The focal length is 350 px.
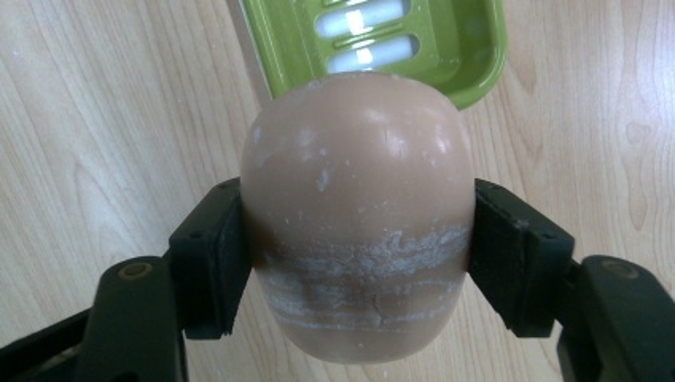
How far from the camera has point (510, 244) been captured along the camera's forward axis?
0.071 m

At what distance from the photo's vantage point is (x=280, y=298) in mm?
80

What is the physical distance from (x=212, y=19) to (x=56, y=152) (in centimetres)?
9.3

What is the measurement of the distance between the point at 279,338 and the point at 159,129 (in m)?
0.120

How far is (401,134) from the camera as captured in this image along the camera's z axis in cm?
6.2

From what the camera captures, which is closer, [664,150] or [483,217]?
[483,217]

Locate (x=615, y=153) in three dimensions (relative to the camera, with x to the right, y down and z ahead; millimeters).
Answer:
(147, -20, 182)

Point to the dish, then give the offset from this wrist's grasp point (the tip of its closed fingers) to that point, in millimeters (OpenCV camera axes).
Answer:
(468, 48), offset (45, -64, 27)

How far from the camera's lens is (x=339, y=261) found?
68 millimetres

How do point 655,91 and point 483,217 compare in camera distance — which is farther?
point 655,91

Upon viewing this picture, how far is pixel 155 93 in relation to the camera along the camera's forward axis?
153mm

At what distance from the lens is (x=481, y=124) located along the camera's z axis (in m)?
0.173

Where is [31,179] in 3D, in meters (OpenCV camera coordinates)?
(-0.141, -0.005, 0.158)

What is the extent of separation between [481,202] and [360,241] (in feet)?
0.111

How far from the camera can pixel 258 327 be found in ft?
0.598

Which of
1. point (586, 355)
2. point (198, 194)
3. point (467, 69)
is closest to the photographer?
point (586, 355)

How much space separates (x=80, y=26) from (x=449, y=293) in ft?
0.575

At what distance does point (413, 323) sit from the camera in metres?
0.074
